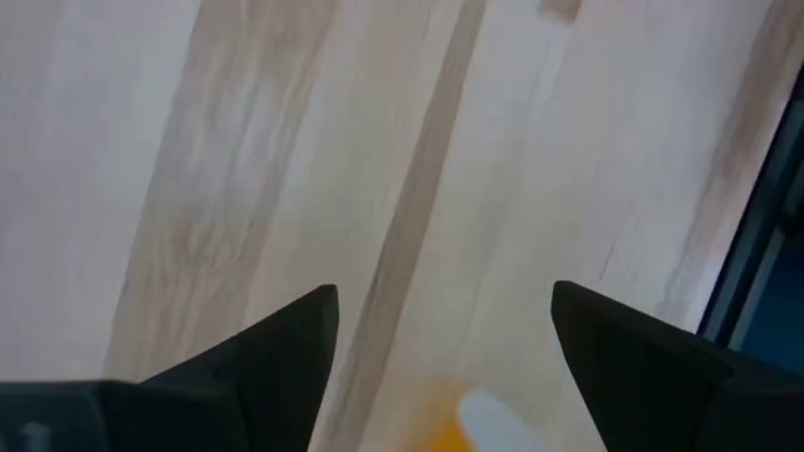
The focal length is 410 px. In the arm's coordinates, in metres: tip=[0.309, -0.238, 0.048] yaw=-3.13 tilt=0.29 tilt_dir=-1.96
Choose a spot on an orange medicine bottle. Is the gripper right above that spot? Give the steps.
Orange medicine bottle: at (467, 425)
Where the gripper would land: (416, 267)
Offset right in the image ≈ 0.021 m
Offset up in the image ≈ -0.068 m
Image right, in the arm's axes = (cos(yaw), sin(yaw)) = (cos(-3.13), sin(-3.13)) = (-1.000, -0.012)
Image up, in the arm's axes = (-sin(yaw), cos(yaw)) = (0.012, -1.000)
Move = offset right × image right + offset up × image up = 0.021 × (-1.000, -0.012) + (-0.068) × (0.012, -1.000) = (-0.022, 0.068) m
Goal = tip + move = (0.309, -0.238) + (-0.022, 0.068) = (0.287, -0.170) m
Distance to move = √((-0.022)² + 0.068²) = 0.071 m
Lined up (within 0.02 m)? 0.071 ≥ 0.02, so no
